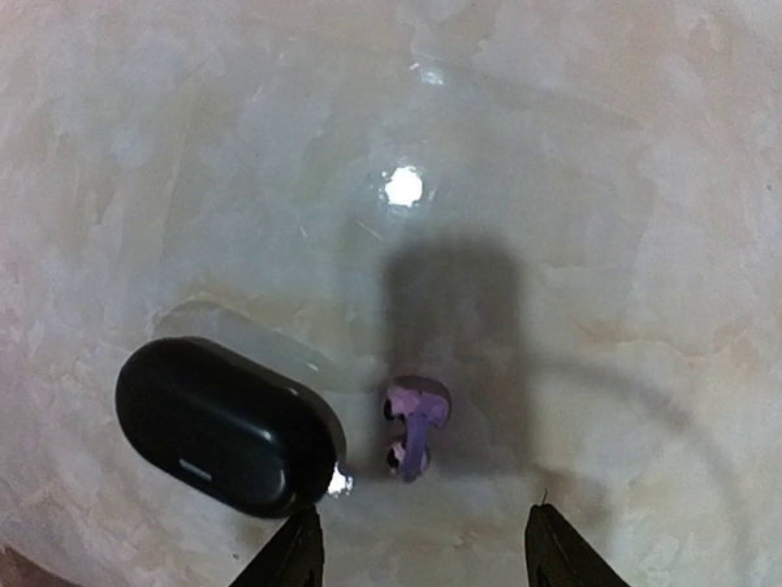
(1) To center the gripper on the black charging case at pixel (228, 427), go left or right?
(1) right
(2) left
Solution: (2) left
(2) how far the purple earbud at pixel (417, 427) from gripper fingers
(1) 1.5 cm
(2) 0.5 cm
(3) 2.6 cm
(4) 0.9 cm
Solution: (3) 2.6 cm
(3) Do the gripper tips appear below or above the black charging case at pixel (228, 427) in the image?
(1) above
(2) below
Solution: (2) below
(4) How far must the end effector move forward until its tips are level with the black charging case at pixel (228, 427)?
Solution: 1.5 cm
